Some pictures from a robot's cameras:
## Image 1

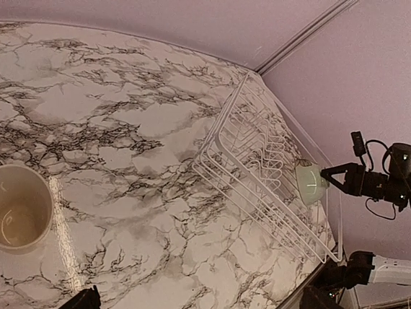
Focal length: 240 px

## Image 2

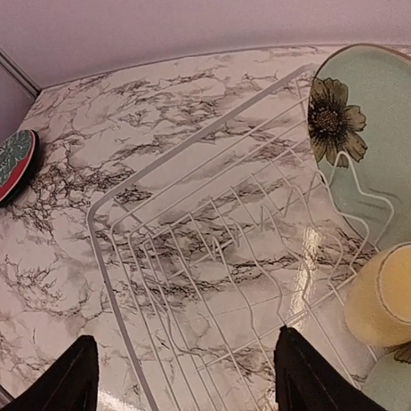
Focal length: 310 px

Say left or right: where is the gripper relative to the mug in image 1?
Right.
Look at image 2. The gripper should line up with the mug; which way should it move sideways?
Right.
